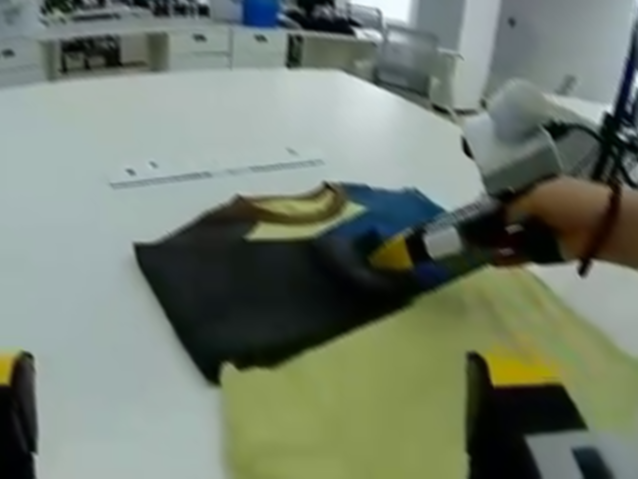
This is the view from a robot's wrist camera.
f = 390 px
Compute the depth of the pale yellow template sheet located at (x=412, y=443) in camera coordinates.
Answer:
About 216 mm.
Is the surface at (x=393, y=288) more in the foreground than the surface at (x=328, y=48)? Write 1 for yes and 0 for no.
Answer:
1
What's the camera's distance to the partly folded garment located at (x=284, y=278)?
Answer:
About 316 mm.
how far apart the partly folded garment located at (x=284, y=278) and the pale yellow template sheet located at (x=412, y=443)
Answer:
About 166 mm.
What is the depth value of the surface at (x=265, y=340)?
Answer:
About 257 mm.
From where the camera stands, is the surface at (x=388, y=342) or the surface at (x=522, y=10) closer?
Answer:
The surface at (x=388, y=342).
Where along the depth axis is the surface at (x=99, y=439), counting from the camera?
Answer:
About 180 mm.
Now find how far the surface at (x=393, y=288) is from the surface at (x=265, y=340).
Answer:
About 127 mm.
